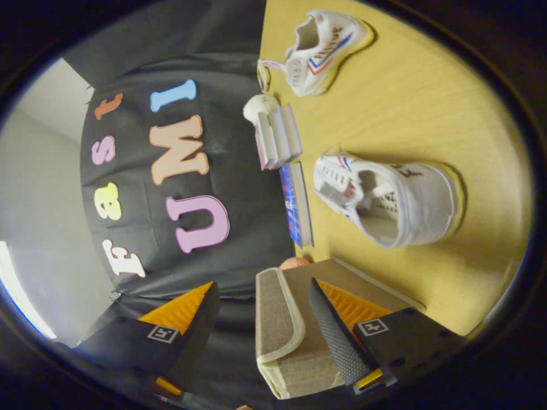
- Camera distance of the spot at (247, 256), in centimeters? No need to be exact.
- 96 cm.
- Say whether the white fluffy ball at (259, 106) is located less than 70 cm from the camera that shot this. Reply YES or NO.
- YES.
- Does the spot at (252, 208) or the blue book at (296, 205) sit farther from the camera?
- The spot at (252, 208).
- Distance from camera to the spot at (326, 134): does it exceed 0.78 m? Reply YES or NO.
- NO.
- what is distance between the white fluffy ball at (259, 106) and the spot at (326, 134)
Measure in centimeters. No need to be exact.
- 35 cm.
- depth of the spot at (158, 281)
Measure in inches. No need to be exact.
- 36 in.
